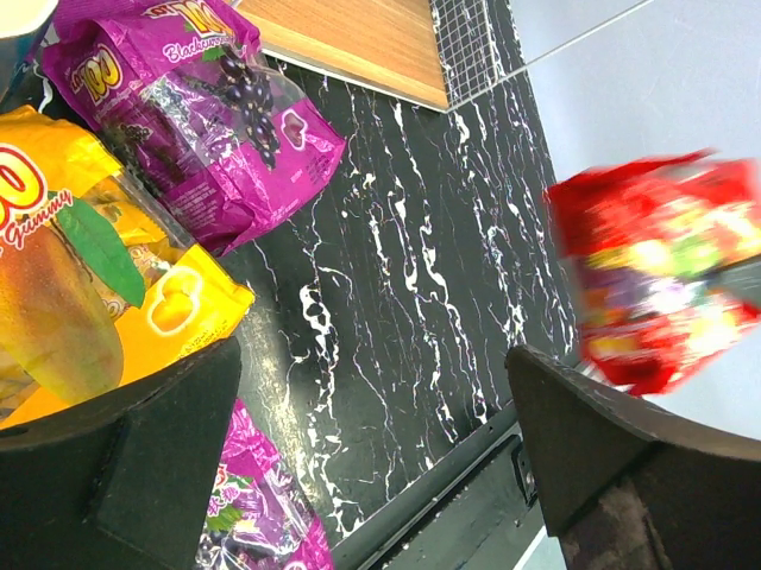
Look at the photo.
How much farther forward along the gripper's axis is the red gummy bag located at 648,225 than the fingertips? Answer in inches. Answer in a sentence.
Projected onto the approach axis, the distance from the fingertips to the red gummy bag located at 648,225 comes to 5.4 in.
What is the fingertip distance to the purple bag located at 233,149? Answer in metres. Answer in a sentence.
Right now, the purple bag located at 233,149 is 0.177 m from the gripper tips.
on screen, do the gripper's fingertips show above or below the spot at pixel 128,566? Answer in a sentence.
In the photo, the gripper's fingertips are above the spot at pixel 128,566.
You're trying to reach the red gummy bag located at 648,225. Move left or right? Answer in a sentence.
Relative to the gripper, the red gummy bag located at 648,225 is on the right.
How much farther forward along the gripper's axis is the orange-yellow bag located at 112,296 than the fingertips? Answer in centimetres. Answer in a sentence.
The gripper's remaining advance to be level with the orange-yellow bag located at 112,296 is 5.4 cm.
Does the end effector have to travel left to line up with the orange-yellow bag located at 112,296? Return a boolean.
true
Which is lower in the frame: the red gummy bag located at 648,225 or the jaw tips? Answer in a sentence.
The jaw tips are lower in the frame.
